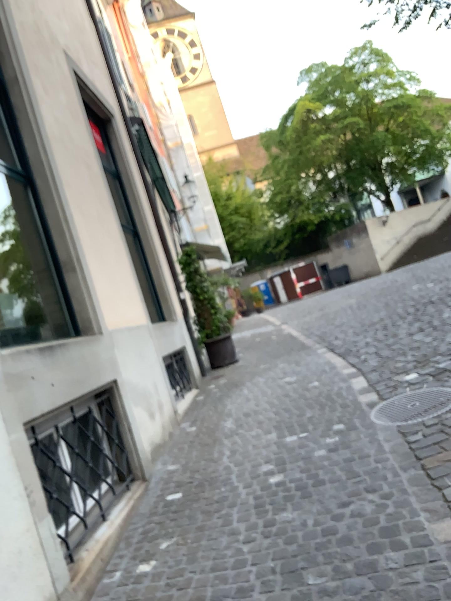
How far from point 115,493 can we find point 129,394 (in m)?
0.99

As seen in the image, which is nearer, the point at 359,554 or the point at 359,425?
the point at 359,554

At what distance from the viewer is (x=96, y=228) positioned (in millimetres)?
4828

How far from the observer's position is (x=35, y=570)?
2.32m

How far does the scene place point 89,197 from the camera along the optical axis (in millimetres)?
4914

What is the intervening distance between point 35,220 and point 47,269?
0.42m

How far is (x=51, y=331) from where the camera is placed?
13.9 feet

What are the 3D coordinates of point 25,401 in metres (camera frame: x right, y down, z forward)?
(-1.05, 0.54, 2.65)

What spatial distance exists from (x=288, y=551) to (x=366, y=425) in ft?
5.30

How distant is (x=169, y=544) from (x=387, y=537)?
1268 mm

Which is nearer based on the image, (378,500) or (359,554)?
(359,554)

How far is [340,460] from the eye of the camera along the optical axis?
3385mm

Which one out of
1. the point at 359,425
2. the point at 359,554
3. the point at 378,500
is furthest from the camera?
the point at 359,425

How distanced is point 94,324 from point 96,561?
1.78m

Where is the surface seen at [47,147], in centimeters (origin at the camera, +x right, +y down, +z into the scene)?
(-148, -124, 419)

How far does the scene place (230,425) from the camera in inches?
190

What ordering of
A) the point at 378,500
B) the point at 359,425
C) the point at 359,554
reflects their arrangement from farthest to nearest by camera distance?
the point at 359,425 → the point at 378,500 → the point at 359,554

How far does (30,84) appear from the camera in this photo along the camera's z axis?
4.31 metres

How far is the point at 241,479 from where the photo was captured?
3.56m

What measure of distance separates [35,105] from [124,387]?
2476mm

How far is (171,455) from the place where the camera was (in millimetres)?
4480

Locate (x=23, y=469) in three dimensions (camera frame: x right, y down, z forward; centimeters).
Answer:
(-97, 81, 242)
